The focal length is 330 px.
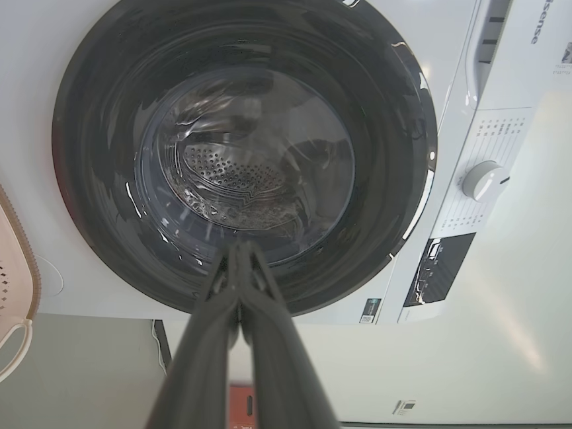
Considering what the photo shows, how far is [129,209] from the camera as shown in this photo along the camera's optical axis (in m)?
0.439

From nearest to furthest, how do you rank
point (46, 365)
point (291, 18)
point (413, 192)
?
1. point (291, 18)
2. point (413, 192)
3. point (46, 365)

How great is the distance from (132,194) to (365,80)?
13.29 inches

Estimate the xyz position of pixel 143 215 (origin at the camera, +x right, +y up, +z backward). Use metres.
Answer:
(-0.212, -0.002, -0.453)

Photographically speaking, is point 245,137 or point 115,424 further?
point 115,424

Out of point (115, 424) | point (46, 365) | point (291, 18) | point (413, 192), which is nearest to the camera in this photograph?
point (291, 18)

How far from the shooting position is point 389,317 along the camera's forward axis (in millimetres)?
621

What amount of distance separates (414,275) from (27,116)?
633 mm

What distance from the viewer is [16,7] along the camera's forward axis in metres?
0.309

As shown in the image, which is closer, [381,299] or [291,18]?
[291,18]

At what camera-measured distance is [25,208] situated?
455 mm

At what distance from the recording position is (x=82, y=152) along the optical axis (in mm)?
378

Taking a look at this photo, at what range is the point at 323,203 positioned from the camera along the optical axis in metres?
0.483

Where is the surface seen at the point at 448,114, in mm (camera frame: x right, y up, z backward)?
(198, 124, -416)

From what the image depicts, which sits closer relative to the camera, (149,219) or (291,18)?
(291,18)

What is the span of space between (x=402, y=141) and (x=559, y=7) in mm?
214

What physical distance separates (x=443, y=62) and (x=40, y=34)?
47.2 cm

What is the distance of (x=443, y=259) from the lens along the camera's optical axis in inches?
21.69

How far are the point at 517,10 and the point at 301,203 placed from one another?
0.334 m

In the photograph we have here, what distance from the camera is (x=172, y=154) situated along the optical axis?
1.455 feet

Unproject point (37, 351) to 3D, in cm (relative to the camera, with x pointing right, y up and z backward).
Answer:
(-55.6, -31.2, -64.6)

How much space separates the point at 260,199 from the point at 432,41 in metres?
0.296

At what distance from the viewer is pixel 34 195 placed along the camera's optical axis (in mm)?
442
